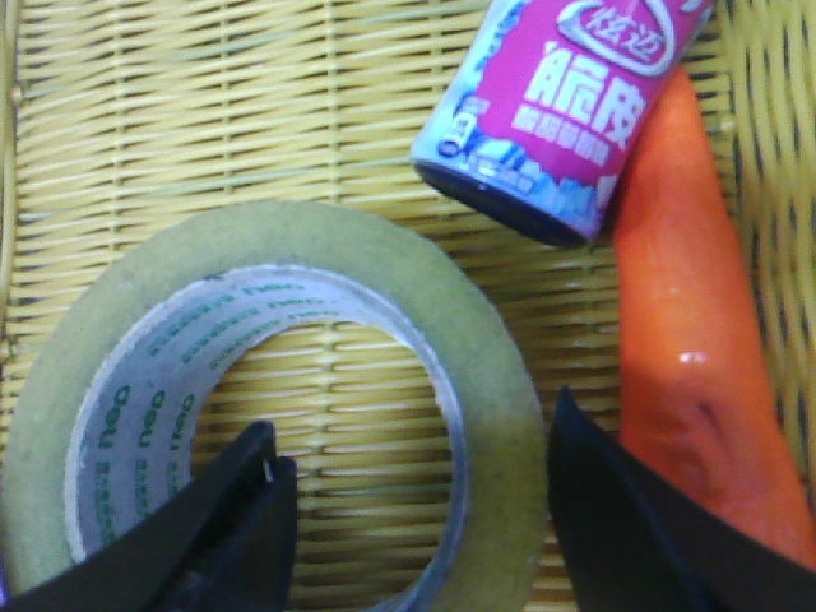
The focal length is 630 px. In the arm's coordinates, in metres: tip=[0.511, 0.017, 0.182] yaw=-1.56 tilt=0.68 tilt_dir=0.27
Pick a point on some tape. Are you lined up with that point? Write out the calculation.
Tape: at (125, 372)
Spot straight below the gripper: (460, 467)
Error right in the image ~ -0.061 m
Error up in the image ~ 0.020 m
Image right, in the arm's axes = (cos(yaw), sin(yaw)) = (cos(-1.56), sin(-1.56)) = (0.011, -1.000)
Image up, in the arm's axes = (-sin(yaw), cos(yaw)) = (1.000, 0.011)
Move = error right * image right + error up * image up = -0.061 * (0.011, -1.000) + 0.020 * (1.000, 0.011) = (0.019, 0.061) m
New position = tip + move = (0.511, 0.017) + (0.019, 0.061) = (0.530, 0.078) m
Length of the move = sqrt(0.019**2 + 0.061**2) = 0.064 m
Lined up (within 0.02 m)? 0.064 >= 0.02, so no
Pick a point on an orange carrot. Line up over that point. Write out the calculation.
Orange carrot: at (698, 417)
Spot straight below the gripper: (460, 467)
Error right in the image ~ 0.053 m
Error up in the image ~ 0.008 m
Image right, in the arm's axes = (cos(yaw), sin(yaw)) = (cos(-1.56), sin(-1.56)) = (0.011, -1.000)
Image up, in the arm's axes = (-sin(yaw), cos(yaw)) = (1.000, 0.011)
Move = error right * image right + error up * image up = 0.053 * (0.011, -1.000) + 0.008 * (1.000, 0.011) = (0.009, -0.053) m
New position = tip + move = (0.511, 0.017) + (0.009, -0.053) = (0.520, -0.036) m
Length of the move = sqrt(0.009**2 + (-0.053)**2) = 0.054 m
Lined up to begin with (within 0.02 m)? 0.054 >= 0.02, so no
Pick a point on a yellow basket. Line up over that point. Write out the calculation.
Yellow basket: at (154, 111)
Spot straight below the gripper: (460, 467)
Error right in the image ~ -0.090 m
Error up in the image ~ 0.112 m
Image right, in the arm's axes = (cos(yaw), sin(yaw)) = (cos(-1.56), sin(-1.56)) = (0.011, -1.000)
Image up, in the arm's axes = (-sin(yaw), cos(yaw)) = (1.000, 0.011)
Move = error right * image right + error up * image up = -0.090 * (0.011, -1.000) + 0.112 * (1.000, 0.011) = (0.111, 0.091) m
New position = tip + move = (0.511, 0.017) + (0.111, 0.091) = (0.622, 0.108) m
Length of the move = sqrt(0.111**2 + 0.091**2) = 0.144 m
Lined up to begin with (within 0.02 m)? 0.144 >= 0.02, so no
